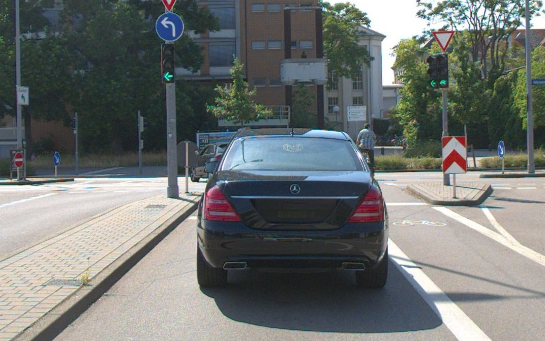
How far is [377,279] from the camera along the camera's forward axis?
7.83 m

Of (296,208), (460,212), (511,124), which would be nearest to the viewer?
(296,208)

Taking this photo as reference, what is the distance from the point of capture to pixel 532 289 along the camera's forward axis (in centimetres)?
803

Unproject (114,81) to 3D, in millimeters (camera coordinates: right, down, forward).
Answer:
(-10675, -5727, 55726)

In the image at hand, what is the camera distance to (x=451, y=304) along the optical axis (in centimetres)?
728

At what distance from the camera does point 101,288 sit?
761 cm

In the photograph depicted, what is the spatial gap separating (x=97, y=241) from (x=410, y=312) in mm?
4907

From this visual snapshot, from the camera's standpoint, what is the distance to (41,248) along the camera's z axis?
32.6ft

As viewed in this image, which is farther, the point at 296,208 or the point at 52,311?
the point at 296,208

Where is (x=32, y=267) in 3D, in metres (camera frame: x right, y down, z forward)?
(-2.45, 0.94, 8.53)

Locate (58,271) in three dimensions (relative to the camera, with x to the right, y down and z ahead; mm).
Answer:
(-2143, 961, 8373)

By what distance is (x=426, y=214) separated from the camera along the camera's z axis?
49.6ft

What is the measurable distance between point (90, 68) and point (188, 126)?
10.9m

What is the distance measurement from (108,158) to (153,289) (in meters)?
49.9

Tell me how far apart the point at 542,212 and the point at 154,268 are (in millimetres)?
8733

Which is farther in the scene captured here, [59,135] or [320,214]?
[59,135]

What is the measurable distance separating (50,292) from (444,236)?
650 centimetres

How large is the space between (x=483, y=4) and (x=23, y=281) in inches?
2590

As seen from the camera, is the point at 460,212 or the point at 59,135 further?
the point at 59,135

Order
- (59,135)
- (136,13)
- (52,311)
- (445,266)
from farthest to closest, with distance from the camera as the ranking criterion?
(59,135), (136,13), (445,266), (52,311)

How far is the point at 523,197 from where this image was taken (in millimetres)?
18341

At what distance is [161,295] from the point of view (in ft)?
25.2

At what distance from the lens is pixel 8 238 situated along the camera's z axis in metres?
12.0
